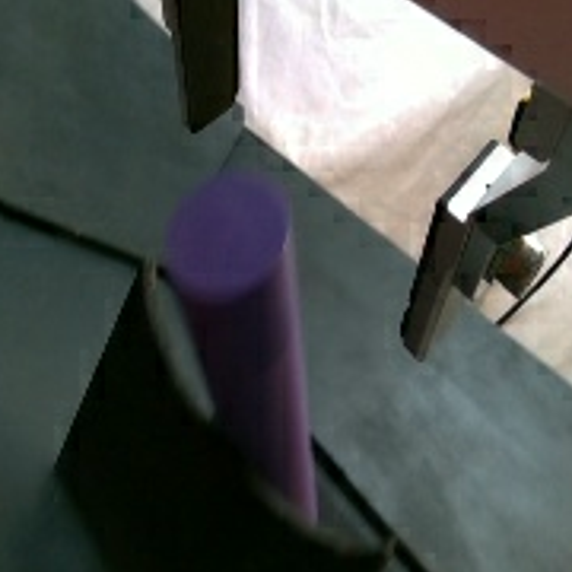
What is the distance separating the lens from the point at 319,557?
0.140 meters

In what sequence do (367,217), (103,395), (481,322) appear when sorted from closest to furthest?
(103,395)
(481,322)
(367,217)

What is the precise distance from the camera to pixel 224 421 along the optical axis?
158mm

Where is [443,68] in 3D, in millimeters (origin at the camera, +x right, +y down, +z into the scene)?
(193, -200, 618)

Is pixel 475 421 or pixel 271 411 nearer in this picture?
pixel 271 411

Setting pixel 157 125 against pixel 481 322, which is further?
pixel 157 125

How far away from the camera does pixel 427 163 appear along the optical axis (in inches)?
23.90

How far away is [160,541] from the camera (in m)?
0.169

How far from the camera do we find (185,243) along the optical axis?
0.407 ft

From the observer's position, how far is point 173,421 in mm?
172

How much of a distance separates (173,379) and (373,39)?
601 millimetres

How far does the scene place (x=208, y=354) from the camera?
5.25 inches

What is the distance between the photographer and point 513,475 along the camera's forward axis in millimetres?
377

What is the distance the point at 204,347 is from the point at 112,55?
15.77 inches

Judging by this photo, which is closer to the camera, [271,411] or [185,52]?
[185,52]

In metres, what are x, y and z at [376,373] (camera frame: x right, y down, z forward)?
(0.077, 0.056, 0.428)

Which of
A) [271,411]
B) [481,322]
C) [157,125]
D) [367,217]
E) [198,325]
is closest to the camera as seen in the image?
[198,325]

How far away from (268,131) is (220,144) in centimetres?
13.0

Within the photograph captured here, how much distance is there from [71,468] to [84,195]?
0.859ft

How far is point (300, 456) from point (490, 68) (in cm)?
52.5

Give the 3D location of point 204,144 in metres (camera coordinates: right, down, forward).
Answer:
(-0.093, -0.121, 0.570)

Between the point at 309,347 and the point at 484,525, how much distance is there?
17.3cm

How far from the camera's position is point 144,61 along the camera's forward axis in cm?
49.9
